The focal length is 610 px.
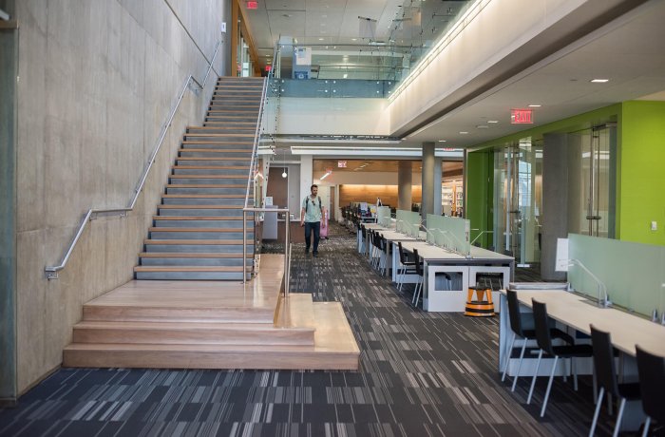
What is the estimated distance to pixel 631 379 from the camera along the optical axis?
13.0 ft

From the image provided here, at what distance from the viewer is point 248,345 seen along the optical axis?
5445mm

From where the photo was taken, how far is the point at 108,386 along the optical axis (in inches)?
188

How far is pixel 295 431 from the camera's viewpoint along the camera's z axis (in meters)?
3.89

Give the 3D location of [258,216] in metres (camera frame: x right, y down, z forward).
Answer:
(-1.00, -0.03, 8.28)

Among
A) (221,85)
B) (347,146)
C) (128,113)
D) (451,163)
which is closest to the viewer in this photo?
(128,113)

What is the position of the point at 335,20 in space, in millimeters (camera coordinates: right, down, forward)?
(102, -6076, 18781)

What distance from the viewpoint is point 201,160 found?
1008 centimetres

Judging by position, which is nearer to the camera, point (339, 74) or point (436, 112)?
point (436, 112)

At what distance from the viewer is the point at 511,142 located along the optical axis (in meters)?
13.6

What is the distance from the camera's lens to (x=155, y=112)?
8273mm

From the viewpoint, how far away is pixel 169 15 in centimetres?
904

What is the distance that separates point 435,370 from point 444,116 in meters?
6.58

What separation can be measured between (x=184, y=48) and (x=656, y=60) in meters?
7.19

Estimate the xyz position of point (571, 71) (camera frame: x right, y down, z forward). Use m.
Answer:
(2.61, -1.60, 6.69)

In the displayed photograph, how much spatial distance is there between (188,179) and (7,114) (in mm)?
5166

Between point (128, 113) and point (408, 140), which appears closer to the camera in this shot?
point (128, 113)

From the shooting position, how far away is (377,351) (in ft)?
19.4

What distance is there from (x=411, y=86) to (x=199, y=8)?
442 cm

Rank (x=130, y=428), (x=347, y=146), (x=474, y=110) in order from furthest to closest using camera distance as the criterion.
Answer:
(x=347, y=146), (x=474, y=110), (x=130, y=428)

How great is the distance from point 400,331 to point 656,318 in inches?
120

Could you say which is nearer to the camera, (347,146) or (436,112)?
(436,112)

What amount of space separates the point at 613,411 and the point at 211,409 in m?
2.80
